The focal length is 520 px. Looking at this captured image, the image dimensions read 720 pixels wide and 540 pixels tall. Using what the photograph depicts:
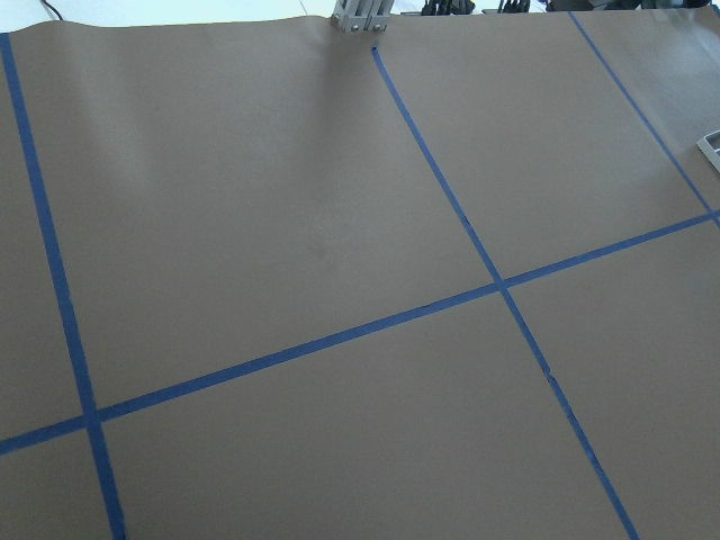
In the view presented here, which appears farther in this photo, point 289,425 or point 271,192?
point 271,192

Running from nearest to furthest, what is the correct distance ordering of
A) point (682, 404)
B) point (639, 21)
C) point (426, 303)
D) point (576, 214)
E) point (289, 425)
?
point (289, 425) < point (426, 303) < point (682, 404) < point (576, 214) < point (639, 21)

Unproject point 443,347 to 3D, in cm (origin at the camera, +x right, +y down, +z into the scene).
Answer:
(8.0, 7.2, 50.6)

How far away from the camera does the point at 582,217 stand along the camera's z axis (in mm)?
645

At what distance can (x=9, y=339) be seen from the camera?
15.57 inches

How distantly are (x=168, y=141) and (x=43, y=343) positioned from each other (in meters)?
0.223

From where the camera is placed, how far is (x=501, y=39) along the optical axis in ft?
2.492

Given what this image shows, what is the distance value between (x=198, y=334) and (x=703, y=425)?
530 millimetres

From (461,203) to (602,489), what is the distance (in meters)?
0.323

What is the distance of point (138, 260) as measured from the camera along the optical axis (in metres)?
0.453

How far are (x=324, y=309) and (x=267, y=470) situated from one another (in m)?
0.148

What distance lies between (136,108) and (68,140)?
7.3 centimetres

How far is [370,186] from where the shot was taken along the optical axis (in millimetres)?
567

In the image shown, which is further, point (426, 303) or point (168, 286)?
point (426, 303)

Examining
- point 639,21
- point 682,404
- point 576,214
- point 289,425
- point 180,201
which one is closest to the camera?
point 289,425

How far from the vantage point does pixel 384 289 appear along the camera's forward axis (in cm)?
51.5

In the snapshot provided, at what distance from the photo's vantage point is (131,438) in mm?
391

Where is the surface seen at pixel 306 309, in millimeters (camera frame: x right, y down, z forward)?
(-50, 34, 480)

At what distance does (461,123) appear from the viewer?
65.6cm

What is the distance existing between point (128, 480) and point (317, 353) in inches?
6.88

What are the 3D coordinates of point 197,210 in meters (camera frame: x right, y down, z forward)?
(-0.153, -0.058, 0.491)

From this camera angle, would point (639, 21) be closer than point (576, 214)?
No

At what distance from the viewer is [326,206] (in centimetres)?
53.8
